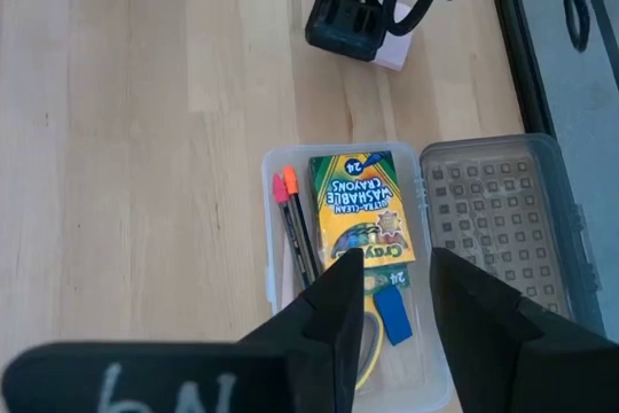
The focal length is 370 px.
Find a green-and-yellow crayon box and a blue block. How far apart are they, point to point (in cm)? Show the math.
Green-and-yellow crayon box: at (359, 212), depth ≈ 29.9 cm
Blue block: at (392, 312), depth ≈ 30.7 cm
Offset in the image plane ≈ 8.8 cm
Depth offset = 30.7 - 29.9 = 0.8 cm
Straight-line distance = √(offset in the image plane² + depth offset²) = √(8.8² + 0.8²) = 8.8 cm
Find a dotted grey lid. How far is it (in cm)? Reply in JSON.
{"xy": [502, 224], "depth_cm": 35.5}
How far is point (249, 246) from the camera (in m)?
0.311
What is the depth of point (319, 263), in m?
0.306
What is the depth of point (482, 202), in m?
0.358
